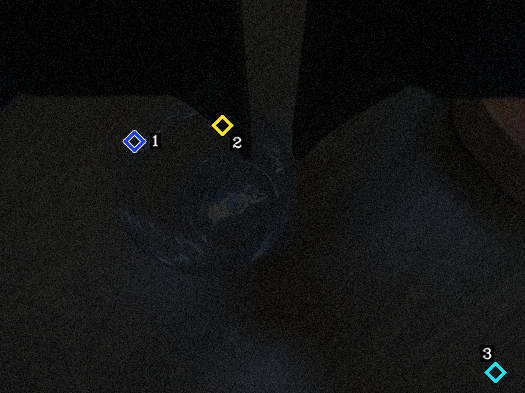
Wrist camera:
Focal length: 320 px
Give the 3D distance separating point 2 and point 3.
6.9 inches

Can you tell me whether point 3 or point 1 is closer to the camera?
point 3

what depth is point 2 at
4.0 inches

